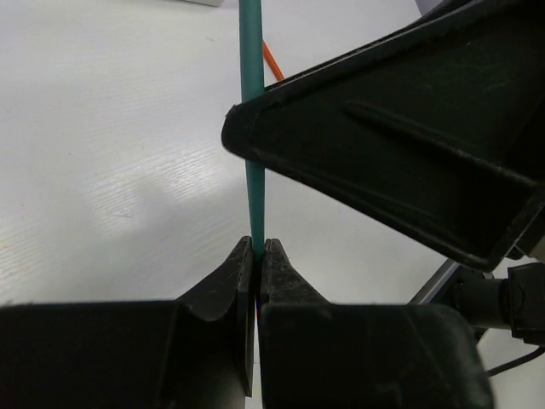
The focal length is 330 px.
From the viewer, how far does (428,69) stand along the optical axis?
0.08 metres

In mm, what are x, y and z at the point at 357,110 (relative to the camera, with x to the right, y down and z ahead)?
(22, -26, 88)

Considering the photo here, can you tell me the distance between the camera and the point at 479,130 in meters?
0.08

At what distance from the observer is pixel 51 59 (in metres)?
0.24

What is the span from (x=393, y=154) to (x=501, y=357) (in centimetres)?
56.3

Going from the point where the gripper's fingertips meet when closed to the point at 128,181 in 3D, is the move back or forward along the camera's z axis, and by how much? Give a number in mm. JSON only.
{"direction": "forward", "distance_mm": 105}

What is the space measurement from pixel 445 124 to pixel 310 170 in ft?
0.12

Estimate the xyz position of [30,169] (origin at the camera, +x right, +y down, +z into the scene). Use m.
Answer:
(-0.164, -0.027, 0.221)

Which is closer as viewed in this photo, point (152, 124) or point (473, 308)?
point (152, 124)

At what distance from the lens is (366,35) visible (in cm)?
47.7

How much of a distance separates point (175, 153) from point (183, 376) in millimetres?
255

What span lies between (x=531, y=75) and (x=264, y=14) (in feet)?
1.17

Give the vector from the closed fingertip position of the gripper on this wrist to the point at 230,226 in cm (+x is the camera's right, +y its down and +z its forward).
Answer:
(-3.4, -0.1, 14.6)

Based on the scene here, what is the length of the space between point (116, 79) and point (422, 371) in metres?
0.30

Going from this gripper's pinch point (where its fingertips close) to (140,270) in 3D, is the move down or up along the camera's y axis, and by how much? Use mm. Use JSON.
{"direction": "down", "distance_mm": 29}

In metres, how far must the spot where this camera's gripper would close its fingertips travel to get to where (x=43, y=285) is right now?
0.16

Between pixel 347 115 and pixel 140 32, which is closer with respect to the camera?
pixel 347 115

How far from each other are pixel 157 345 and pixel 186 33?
0.33 m

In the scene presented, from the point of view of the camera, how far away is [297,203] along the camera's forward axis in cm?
34.3

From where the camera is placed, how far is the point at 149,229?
256mm

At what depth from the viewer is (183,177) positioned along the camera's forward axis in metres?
0.28

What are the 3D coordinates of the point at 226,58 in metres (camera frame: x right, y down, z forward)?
(-0.048, -0.150, 0.331)

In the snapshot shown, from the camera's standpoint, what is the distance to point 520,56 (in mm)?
79

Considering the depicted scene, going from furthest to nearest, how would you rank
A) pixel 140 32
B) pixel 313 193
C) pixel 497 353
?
pixel 497 353, pixel 313 193, pixel 140 32

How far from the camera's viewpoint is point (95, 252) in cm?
23.3

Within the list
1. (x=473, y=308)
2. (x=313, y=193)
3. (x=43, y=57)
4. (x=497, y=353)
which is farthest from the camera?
(x=497, y=353)

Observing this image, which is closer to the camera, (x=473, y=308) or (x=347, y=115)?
(x=347, y=115)
